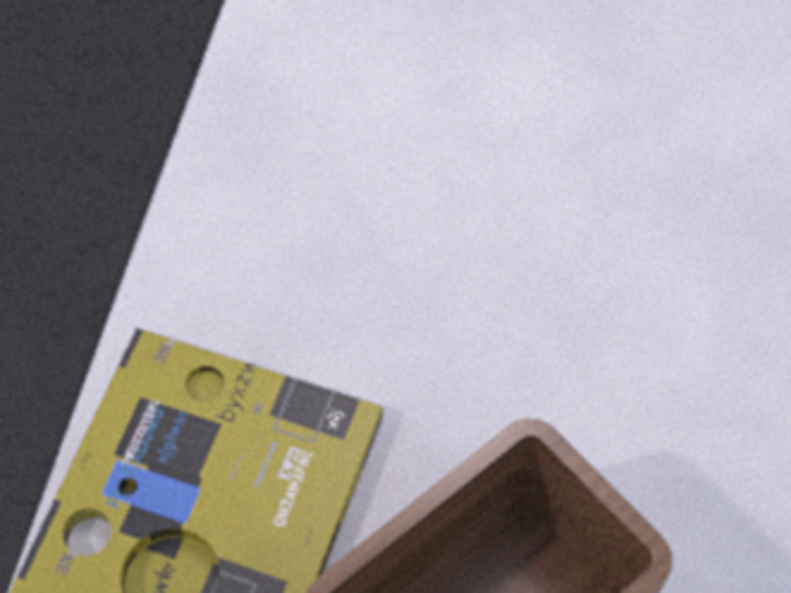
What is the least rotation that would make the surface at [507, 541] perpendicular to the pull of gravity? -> 0 deg.
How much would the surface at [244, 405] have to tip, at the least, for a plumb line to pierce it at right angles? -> 0 deg.
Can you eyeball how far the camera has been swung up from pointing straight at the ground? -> 29 deg.
